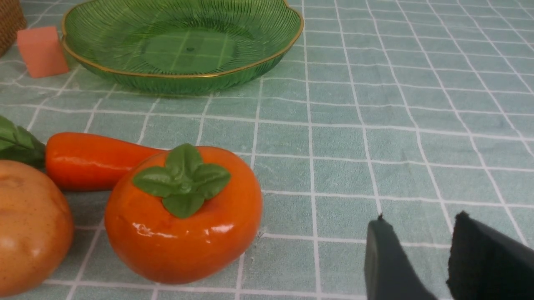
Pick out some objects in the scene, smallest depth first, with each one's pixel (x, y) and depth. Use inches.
- orange persimmon: [187, 212], 7.7 in
- light orange round fruit: [37, 226], 7.8 in
- orange carrot: [76, 161], 10.1 in
- green glass plate: [158, 46], 17.1 in

